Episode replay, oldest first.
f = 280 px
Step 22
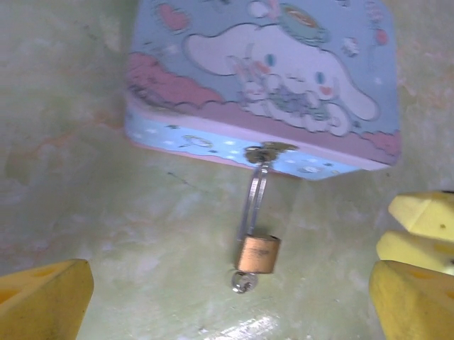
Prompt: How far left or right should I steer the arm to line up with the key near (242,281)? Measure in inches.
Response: 0.4 right

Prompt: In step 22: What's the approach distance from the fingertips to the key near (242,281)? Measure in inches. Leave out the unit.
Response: 2.7

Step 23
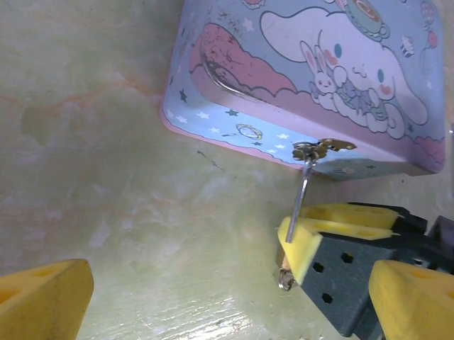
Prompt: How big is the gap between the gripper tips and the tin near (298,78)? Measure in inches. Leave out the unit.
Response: 3.3

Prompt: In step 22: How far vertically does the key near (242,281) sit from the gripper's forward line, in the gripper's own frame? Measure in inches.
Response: 3.8 down

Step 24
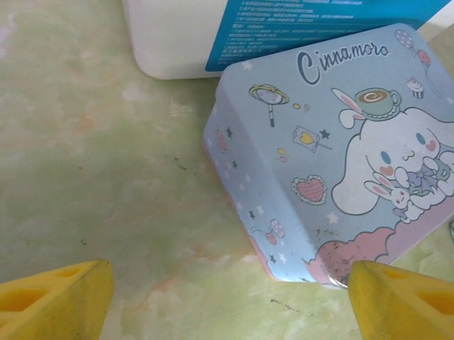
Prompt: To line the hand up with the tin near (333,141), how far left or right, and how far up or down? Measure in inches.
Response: 2.2 right; 0.5 up

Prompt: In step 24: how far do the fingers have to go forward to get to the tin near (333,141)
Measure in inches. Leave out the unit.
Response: 2.8

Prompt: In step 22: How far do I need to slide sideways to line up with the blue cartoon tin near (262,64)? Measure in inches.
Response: 0.7 right

